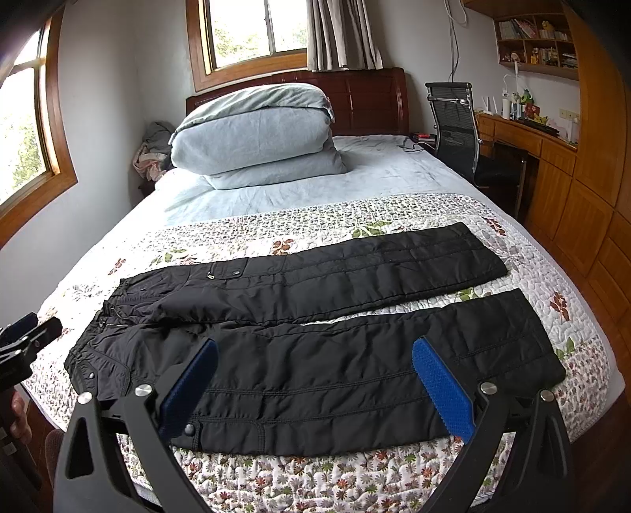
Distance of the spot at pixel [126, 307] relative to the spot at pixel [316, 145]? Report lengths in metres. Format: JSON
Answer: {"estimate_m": 0.911}
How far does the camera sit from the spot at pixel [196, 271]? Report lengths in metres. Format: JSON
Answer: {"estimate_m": 0.566}
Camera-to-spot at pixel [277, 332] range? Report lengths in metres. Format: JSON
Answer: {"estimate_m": 0.387}
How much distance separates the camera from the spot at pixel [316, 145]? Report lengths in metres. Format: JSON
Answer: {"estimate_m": 0.938}
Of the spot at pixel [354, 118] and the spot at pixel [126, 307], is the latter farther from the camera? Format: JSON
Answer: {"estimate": false}
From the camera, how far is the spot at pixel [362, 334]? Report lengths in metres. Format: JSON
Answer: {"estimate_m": 0.362}
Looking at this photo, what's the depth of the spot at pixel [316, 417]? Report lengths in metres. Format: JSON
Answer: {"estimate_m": 0.272}
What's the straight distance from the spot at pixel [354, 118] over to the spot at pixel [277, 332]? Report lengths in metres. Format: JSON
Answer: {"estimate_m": 1.823}
